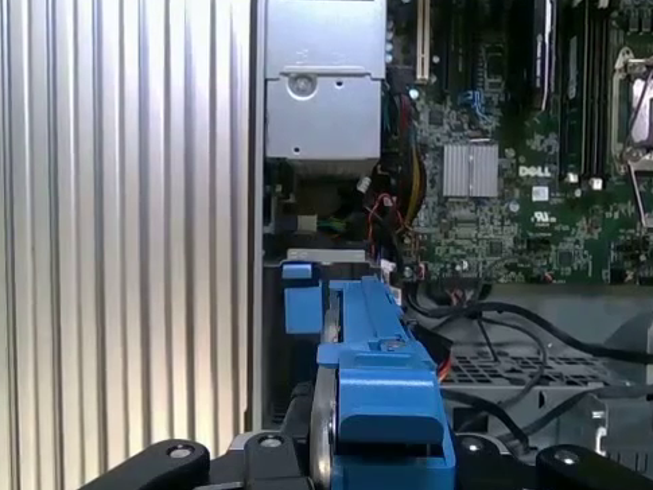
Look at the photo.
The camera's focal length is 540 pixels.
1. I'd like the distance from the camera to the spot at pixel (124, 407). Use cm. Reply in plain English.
It's about 45.8 cm away.
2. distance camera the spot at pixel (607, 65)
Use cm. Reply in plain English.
Its depth is about 43.2 cm.
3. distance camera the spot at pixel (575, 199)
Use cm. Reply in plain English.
44.3 cm or so.
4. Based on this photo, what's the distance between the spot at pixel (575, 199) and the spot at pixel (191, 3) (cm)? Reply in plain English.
I get 36.3 cm.
